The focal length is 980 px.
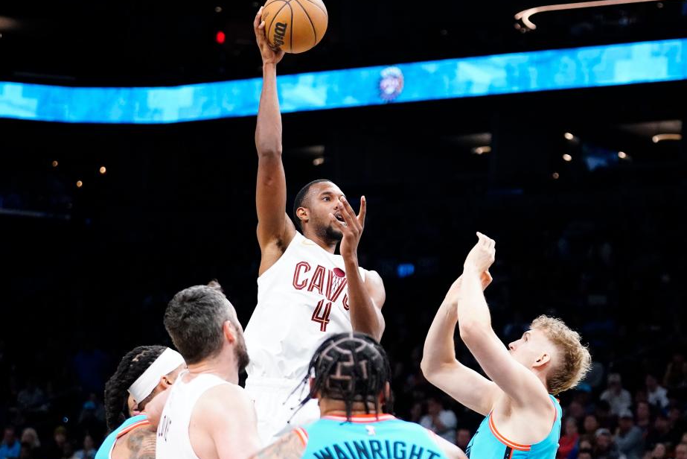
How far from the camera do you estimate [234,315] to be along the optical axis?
332 cm

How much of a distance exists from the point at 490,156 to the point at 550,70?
120 inches

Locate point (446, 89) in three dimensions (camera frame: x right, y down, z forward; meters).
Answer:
(1.71, -2.33, 16.30)

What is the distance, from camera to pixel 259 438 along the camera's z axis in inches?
122

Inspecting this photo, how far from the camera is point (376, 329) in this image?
14.3 feet

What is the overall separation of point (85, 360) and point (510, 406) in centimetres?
1344

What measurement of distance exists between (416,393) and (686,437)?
13.0ft

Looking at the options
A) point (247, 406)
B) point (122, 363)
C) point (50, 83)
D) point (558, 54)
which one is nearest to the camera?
point (247, 406)

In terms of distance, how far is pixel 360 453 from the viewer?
2.61 metres

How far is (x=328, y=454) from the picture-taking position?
102 inches

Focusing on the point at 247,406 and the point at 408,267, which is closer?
the point at 247,406

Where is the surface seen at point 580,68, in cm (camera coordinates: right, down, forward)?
(369, -250, 1520)

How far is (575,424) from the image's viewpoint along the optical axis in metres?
10.4

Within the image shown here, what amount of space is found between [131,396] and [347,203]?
4.05ft

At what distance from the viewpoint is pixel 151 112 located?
1880 cm

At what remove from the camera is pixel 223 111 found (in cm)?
1811

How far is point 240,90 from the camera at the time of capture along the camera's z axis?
1796 centimetres

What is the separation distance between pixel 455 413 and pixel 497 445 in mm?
8323

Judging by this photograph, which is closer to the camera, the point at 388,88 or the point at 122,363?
the point at 122,363

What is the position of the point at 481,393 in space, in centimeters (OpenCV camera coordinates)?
(59, 70, 420)

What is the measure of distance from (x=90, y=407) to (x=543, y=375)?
11.7 m

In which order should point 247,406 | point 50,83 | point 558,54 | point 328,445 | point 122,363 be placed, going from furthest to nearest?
point 50,83
point 558,54
point 122,363
point 247,406
point 328,445

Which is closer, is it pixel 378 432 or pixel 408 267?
pixel 378 432
